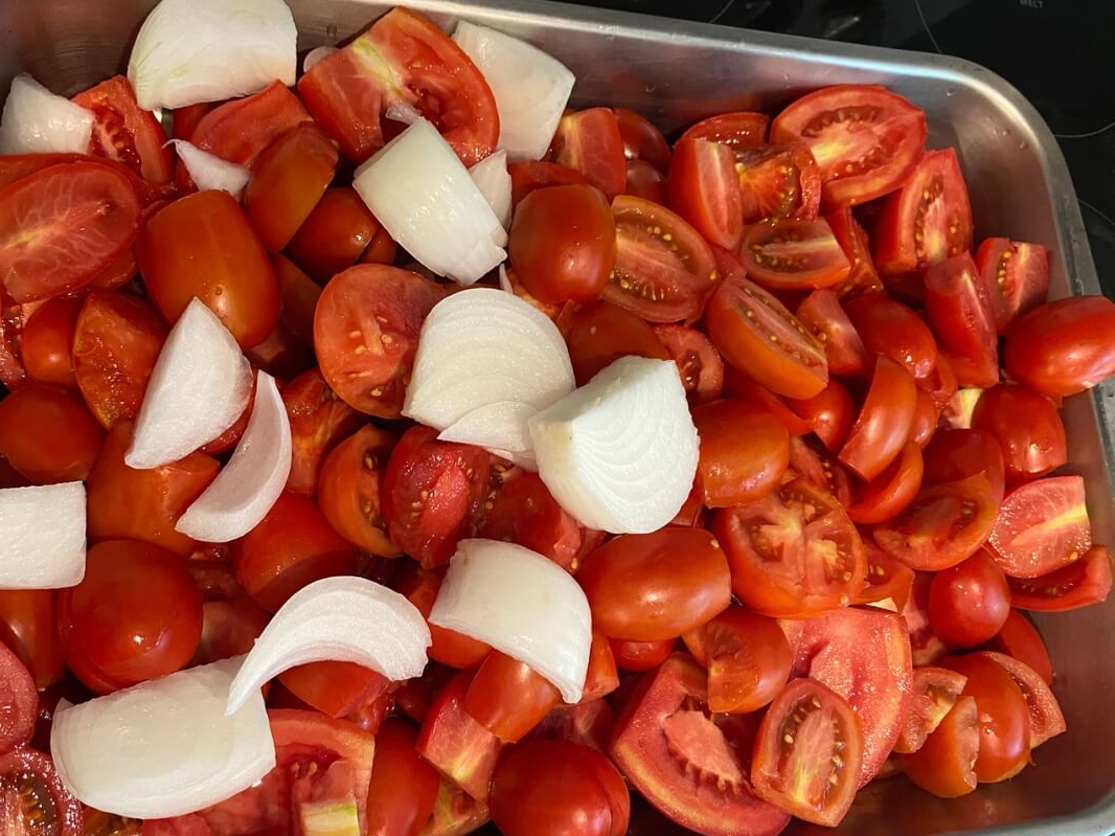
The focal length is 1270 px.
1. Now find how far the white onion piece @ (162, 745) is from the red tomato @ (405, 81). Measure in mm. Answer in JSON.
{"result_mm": 214}
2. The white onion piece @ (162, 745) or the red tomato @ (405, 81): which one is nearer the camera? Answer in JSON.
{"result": "white onion piece"}
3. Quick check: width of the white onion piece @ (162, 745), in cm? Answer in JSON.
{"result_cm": 3.6}
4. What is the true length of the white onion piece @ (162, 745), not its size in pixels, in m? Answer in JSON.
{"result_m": 0.057}
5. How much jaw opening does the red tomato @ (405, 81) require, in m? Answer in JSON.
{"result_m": 0.048}
